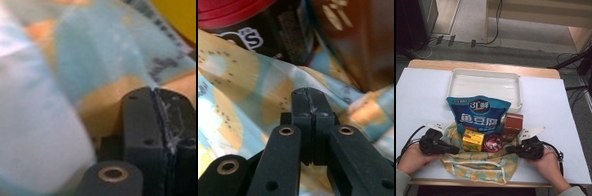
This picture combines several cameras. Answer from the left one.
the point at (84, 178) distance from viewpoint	0.071m
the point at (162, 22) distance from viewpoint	0.103m
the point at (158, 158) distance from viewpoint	0.076m
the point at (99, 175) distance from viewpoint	0.072m
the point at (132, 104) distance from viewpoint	0.093m
